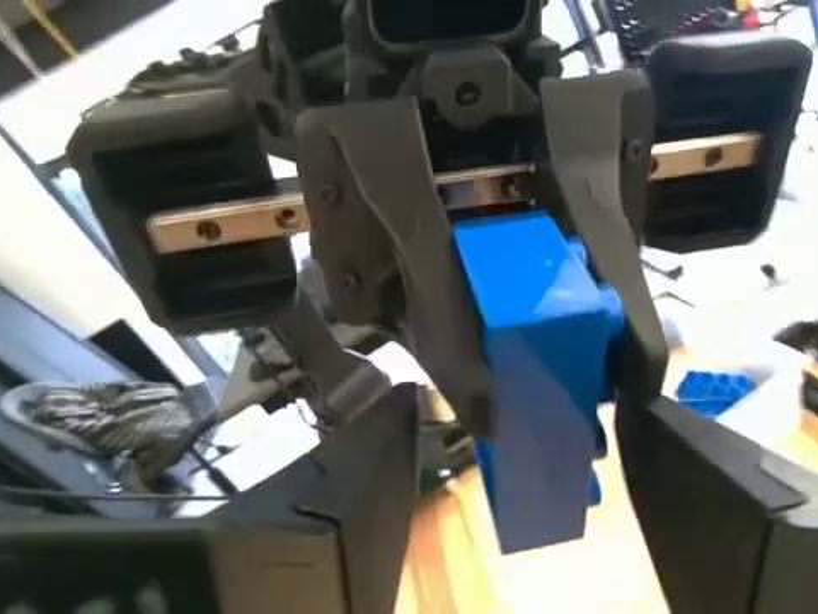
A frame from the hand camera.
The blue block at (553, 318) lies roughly 23 millimetres from the fingertips.
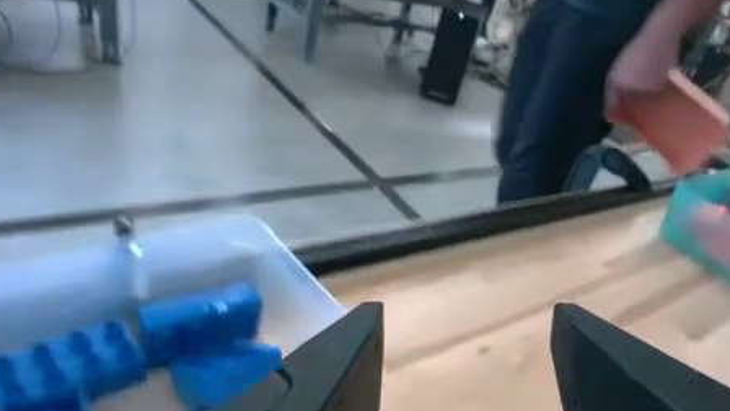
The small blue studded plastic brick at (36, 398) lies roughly 217 millimetres from the fingertips.
